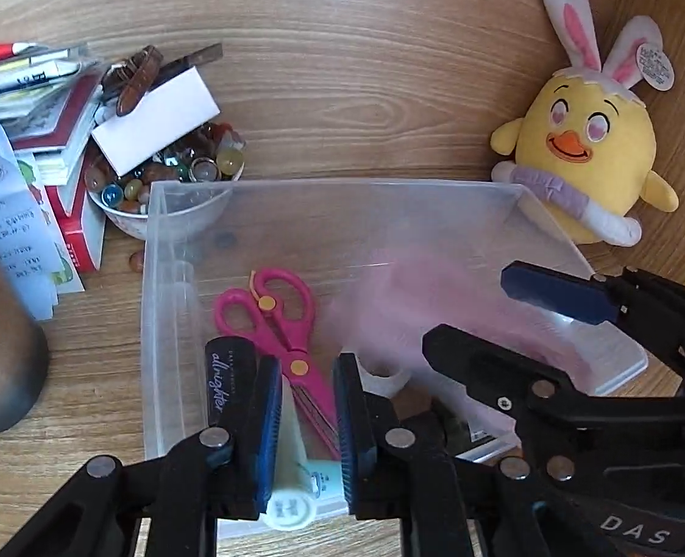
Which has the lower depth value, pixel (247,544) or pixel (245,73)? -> pixel (247,544)
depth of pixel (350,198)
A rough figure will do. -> roughly 0.21 m
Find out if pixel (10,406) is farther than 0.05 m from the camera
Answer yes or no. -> yes
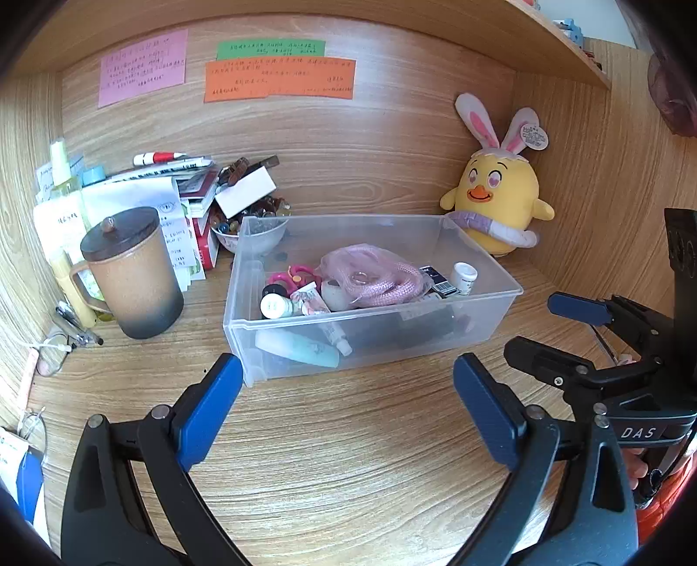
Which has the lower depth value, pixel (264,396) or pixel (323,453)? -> pixel (323,453)
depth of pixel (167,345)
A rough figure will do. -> roughly 0.22 m
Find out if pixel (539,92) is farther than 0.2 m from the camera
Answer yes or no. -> yes
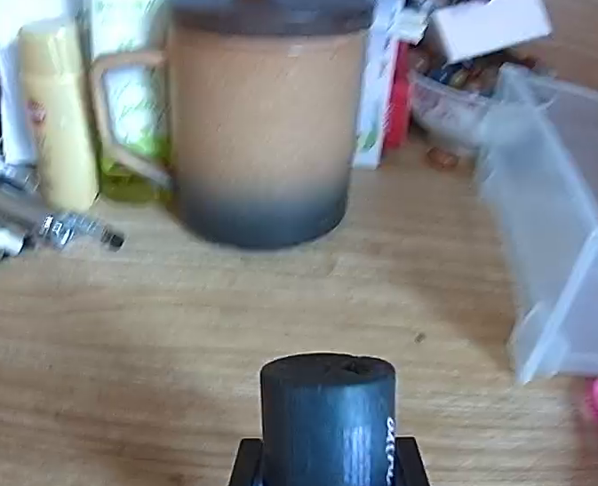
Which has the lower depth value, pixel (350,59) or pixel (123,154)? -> pixel (350,59)
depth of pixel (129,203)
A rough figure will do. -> roughly 0.29 m
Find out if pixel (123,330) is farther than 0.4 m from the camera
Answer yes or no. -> no
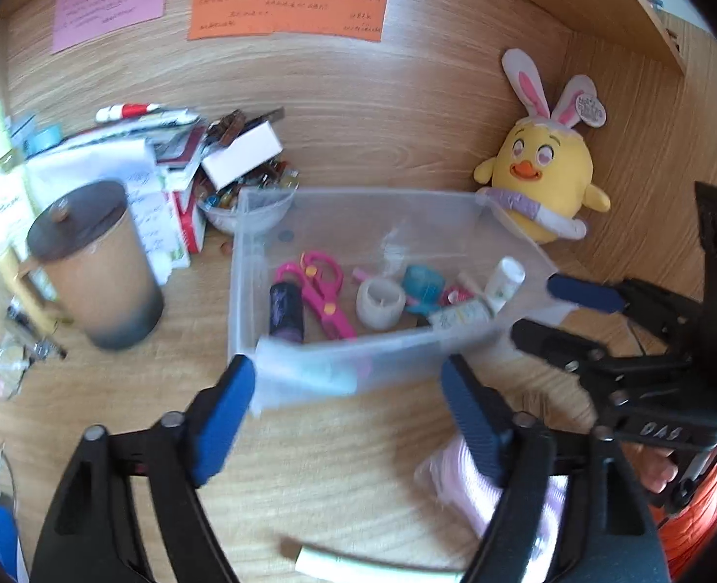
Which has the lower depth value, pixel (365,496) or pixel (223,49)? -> pixel (365,496)
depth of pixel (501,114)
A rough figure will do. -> roughly 0.36 m
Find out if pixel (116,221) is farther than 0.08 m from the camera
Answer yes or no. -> yes
